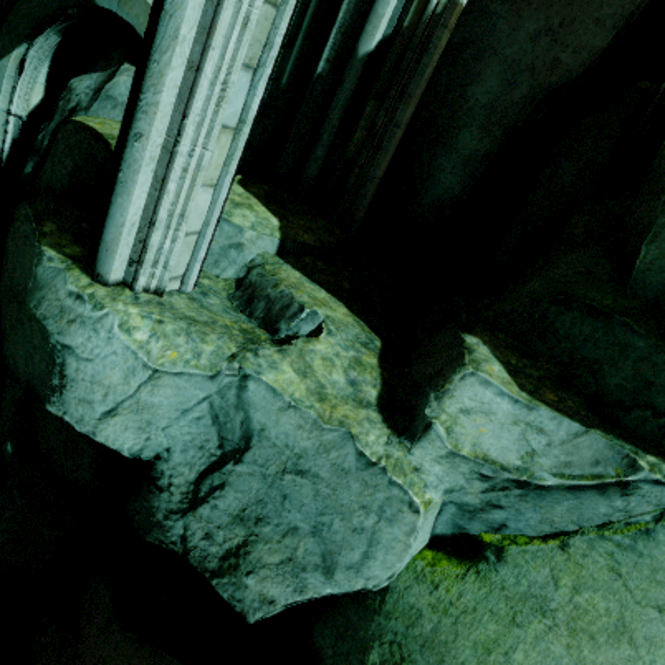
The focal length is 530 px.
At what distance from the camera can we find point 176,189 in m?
3.60

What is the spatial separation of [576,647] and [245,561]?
2.24 metres

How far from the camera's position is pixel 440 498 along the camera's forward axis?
361 centimetres

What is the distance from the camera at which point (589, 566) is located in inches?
131

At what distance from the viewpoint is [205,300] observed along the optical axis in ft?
14.6

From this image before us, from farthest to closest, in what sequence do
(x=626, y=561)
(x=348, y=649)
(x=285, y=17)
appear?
(x=348, y=649) → (x=285, y=17) → (x=626, y=561)

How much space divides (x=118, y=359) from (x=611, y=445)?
3268 mm

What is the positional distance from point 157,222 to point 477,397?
8.23ft

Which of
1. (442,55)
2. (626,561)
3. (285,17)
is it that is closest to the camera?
(626,561)

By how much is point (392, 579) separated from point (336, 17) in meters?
5.42

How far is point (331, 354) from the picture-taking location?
4112 millimetres

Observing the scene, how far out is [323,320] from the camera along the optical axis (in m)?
4.38

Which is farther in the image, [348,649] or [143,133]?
[348,649]

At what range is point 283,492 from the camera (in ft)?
12.3

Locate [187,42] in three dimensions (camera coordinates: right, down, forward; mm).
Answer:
(-892, -1771, 3170)

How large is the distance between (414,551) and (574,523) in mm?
1046

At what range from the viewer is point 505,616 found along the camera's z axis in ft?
11.1

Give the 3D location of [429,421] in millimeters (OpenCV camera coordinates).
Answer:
(640, 596, 3608)

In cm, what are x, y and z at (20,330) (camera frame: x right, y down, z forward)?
(-255, -2, 420)

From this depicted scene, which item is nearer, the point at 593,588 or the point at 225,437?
the point at 593,588

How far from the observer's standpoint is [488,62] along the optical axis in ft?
19.2

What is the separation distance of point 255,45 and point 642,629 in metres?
4.32
